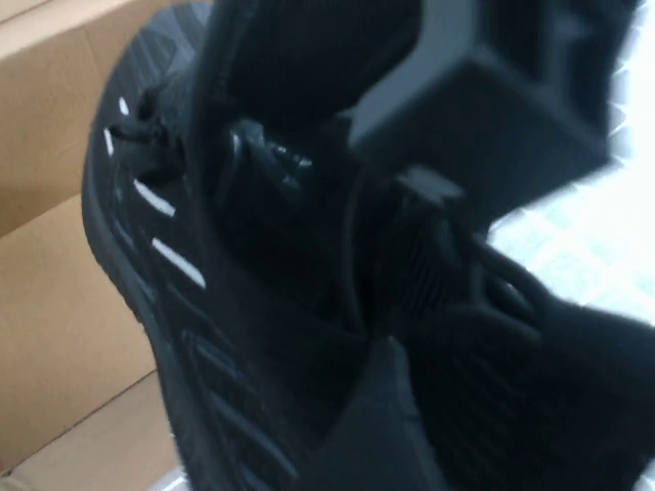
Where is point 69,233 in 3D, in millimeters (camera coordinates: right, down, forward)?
(-175, -18, 431)

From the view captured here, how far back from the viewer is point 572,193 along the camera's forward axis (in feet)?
1.520

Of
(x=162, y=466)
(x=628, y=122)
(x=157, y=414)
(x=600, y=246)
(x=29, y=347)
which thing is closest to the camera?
(x=157, y=414)

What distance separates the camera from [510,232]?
0.445 m

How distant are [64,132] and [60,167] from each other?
0.092ft

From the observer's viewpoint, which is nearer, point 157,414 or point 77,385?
point 157,414

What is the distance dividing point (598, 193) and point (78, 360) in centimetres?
37.8

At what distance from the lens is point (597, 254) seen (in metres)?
0.435

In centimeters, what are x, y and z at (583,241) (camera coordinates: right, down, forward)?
(18.3, -1.2, 44.1)

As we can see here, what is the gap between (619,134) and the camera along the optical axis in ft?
1.630

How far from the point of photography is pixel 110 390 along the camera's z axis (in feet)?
1.218

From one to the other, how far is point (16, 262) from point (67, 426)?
0.125 metres

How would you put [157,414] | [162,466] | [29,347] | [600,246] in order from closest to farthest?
[157,414] → [162,466] → [29,347] → [600,246]

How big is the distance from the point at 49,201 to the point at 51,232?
0.074 feet

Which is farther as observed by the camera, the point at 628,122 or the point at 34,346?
the point at 628,122

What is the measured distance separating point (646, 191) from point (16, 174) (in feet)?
1.444

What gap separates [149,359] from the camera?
1.253 ft

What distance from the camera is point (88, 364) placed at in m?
0.380

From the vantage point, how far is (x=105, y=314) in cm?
39.8

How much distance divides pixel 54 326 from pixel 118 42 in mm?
182

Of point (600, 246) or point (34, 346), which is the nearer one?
point (34, 346)

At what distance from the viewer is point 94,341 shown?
0.388m

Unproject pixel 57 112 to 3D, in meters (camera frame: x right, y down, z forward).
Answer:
(-0.166, -0.092, 0.390)
